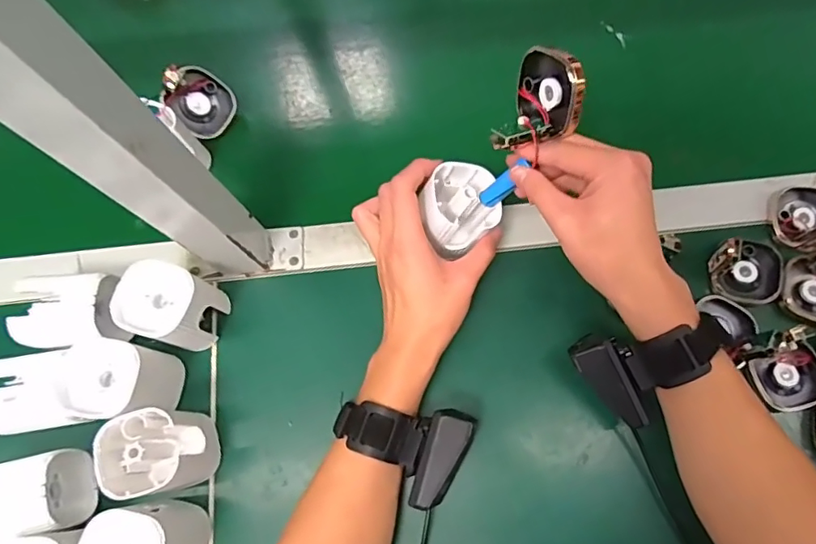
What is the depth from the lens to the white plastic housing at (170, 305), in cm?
40.4
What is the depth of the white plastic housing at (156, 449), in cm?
37.5
